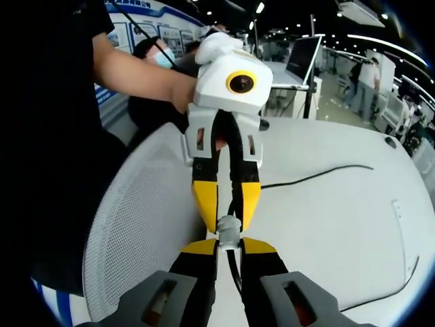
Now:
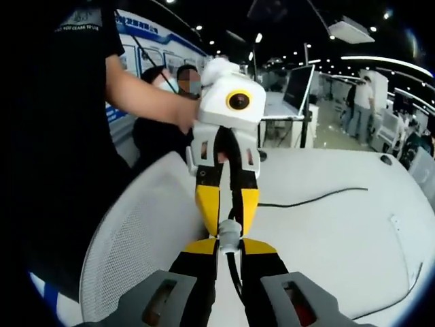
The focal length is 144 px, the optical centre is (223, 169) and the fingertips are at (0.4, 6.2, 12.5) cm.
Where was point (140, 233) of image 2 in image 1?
[138, 215]
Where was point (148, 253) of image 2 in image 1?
[148, 237]
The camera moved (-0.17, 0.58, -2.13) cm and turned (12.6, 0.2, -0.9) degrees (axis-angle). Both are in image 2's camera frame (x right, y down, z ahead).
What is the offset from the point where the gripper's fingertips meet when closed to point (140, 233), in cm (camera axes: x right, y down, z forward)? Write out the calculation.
In image 1: (138, 215)
Lens distortion: too large to triangulate
Depth by eye ≈ 21.1 cm
Right of the camera ≈ -15.2 cm
Down from the camera ≈ 11.7 cm
Offset = (right, down, depth) − fingertips = (-15.2, 11.7, 21.1) − (0.4, 6.2, 12.5) = (-15.6, 5.5, 8.6) cm
Is that point where the fingertips would close? no
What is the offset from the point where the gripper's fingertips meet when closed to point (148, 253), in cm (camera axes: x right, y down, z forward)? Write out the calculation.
In image 1: (148, 237)
Lens distortion: too large to triangulate
Depth by eye ≈ 20.4 cm
Right of the camera ≈ -13.8 cm
Down from the camera ≈ 15.3 cm
Offset = (right, down, depth) − fingertips = (-13.8, 15.3, 20.4) − (0.4, 6.2, 12.5) = (-14.2, 9.1, 7.9) cm
Is that point where the fingertips would close? no
